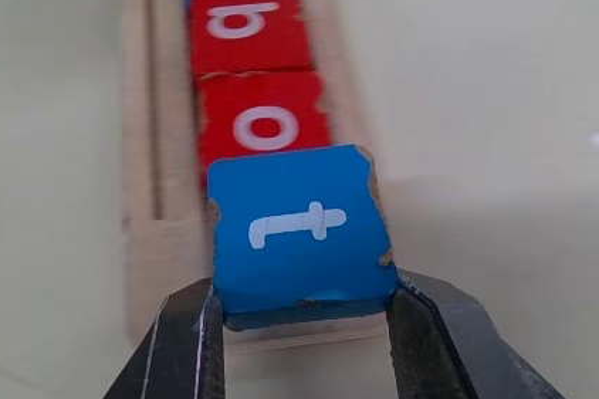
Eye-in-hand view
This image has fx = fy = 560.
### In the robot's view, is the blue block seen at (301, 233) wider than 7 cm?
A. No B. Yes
A. No

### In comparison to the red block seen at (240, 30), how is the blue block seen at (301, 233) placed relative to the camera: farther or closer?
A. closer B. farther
A. closer

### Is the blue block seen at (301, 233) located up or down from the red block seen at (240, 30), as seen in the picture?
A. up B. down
B. down

